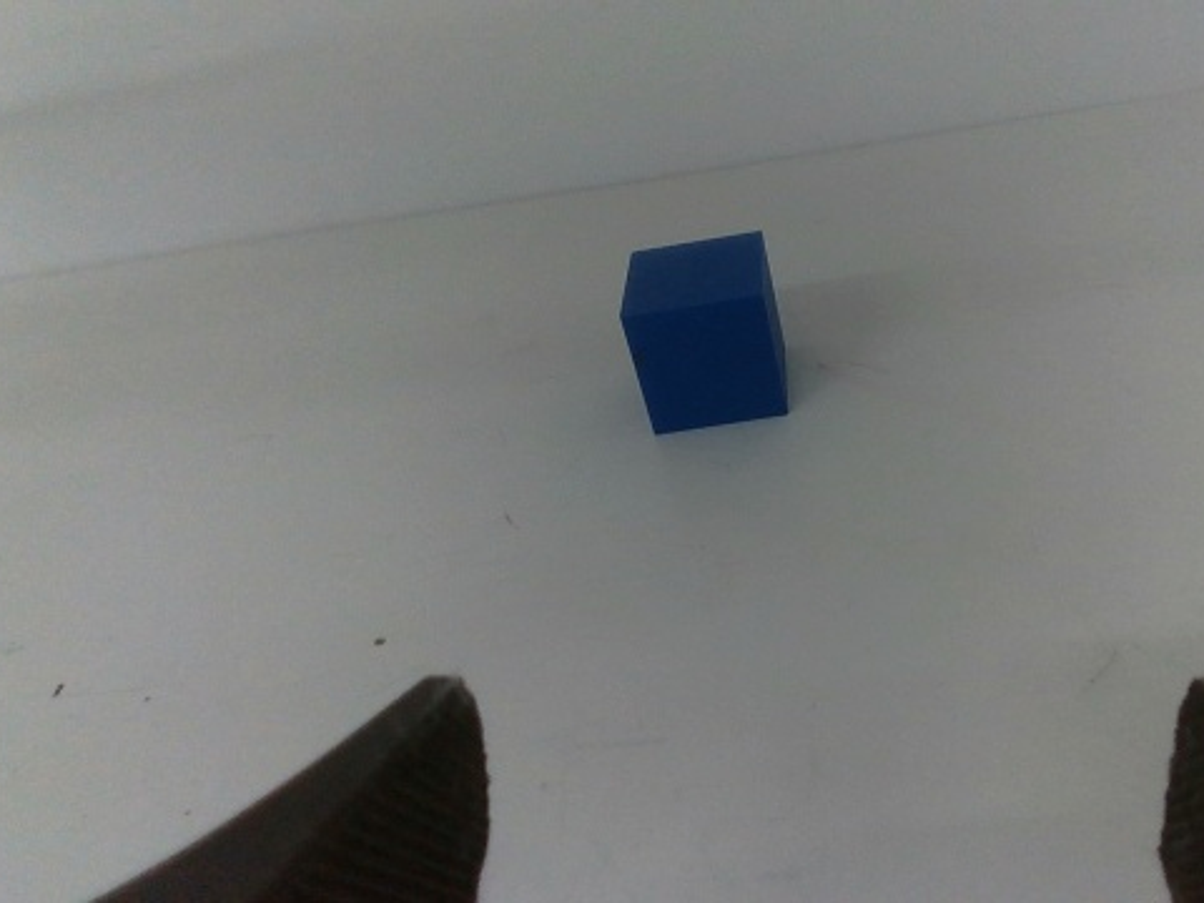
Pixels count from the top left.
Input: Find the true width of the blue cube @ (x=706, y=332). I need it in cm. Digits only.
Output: 5.4
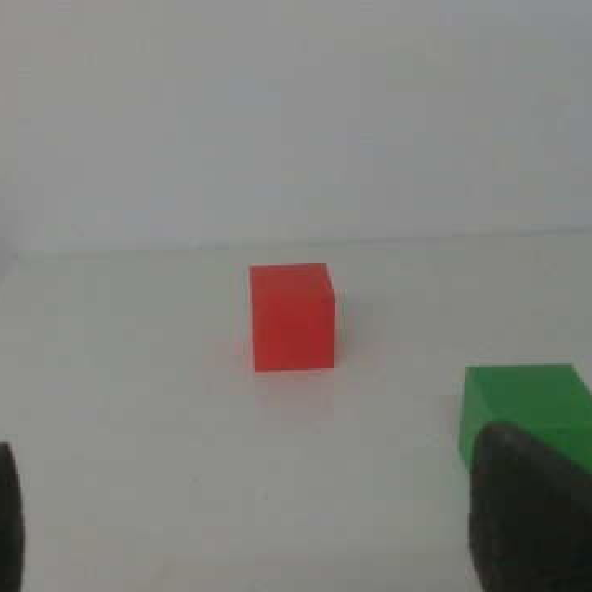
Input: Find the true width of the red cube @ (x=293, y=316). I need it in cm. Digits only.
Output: 5.2
